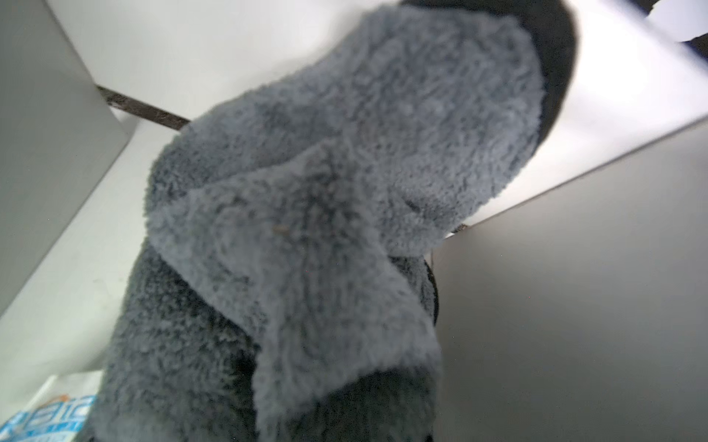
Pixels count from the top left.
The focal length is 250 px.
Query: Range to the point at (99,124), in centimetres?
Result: around 9.4 cm
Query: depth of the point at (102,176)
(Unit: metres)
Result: around 0.099 m
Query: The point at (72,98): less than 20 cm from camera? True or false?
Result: true
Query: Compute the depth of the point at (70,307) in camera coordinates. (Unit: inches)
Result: around 3.6 in
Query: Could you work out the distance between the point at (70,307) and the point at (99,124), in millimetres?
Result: around 64 mm
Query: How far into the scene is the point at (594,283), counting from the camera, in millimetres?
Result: around 75 mm
